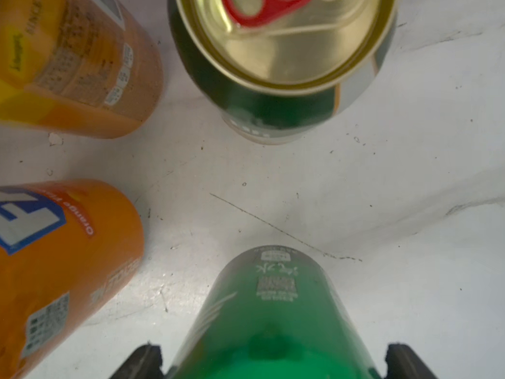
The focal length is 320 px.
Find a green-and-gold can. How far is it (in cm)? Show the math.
Position in the image: (284, 4)
Opposite edges: (169, 16), (395, 16)
Span in pixels = 395 - 169 = 226 px
Physical span ~ 5.7 cm
Depth = focal length * physical span / span in pixels = 320 * 5.7 / 226 = 8.1 cm
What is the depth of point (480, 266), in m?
0.202
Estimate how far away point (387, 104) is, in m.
0.195
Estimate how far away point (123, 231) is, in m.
0.163
